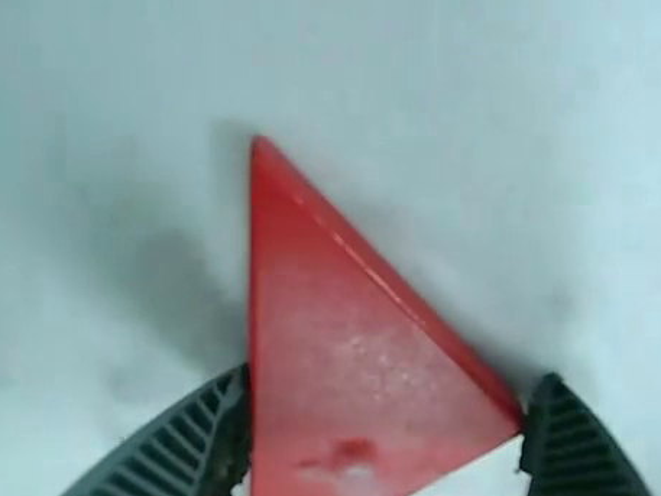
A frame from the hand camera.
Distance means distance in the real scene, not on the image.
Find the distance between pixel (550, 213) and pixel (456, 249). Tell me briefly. Around 1.4 cm.
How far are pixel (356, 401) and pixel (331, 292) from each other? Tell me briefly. Best guess: 2.2 cm.
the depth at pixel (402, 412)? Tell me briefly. Somewhere near 11.2 cm.
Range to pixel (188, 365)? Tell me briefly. Somewhere near 11.3 cm.
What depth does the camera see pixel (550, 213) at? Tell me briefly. Estimated at 9.5 cm.
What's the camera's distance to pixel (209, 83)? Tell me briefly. About 8.8 cm.
